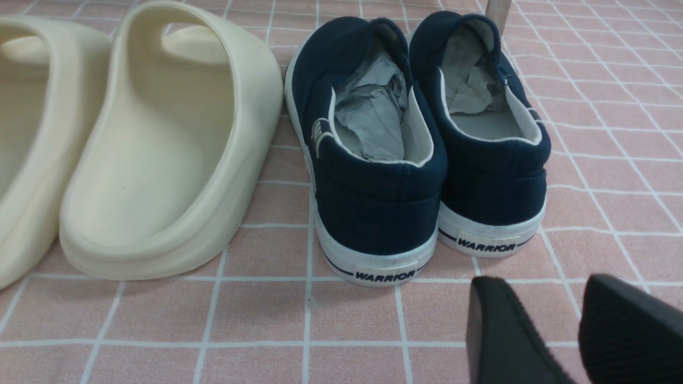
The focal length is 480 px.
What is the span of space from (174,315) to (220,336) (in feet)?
0.095

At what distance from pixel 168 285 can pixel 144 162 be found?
9.3cm

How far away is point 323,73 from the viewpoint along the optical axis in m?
0.322

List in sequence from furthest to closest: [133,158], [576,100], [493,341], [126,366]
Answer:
[576,100]
[133,158]
[126,366]
[493,341]

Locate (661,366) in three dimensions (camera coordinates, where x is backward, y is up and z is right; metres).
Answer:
(-0.084, -0.029, 0.054)

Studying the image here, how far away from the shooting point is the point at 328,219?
0.262 metres

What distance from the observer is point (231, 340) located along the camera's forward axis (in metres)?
0.243

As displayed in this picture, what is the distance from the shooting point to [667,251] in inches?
11.64

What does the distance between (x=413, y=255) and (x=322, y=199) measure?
0.189 feet

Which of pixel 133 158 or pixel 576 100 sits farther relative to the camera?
pixel 576 100

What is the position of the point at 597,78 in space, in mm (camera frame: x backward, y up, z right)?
(-457, 115, 231)

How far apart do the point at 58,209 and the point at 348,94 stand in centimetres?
19.1

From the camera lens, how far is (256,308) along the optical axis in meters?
0.258

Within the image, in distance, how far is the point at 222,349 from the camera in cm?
23.9

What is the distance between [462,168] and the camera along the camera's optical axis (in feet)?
0.867

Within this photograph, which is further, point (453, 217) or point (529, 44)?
point (529, 44)

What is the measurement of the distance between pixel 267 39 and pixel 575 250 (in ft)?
1.198

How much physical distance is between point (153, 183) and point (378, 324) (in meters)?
0.170

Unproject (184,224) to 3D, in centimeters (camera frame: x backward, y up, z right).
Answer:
(-26.0, -1.3, -9.0)

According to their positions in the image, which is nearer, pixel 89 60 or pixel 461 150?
pixel 461 150

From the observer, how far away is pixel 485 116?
1.082 feet

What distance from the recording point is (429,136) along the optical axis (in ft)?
0.857

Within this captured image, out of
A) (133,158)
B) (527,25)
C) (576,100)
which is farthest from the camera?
(527,25)
